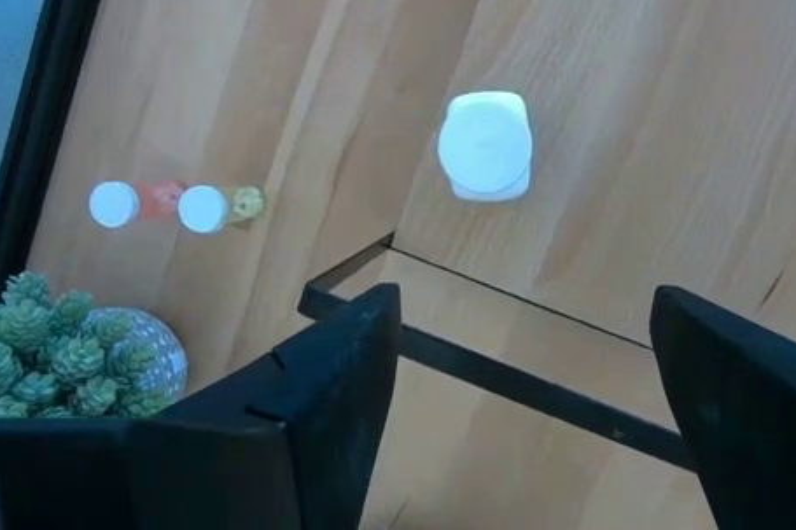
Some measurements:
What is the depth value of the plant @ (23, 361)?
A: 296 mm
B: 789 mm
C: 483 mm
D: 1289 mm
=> A
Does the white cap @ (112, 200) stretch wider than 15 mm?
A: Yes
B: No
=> A
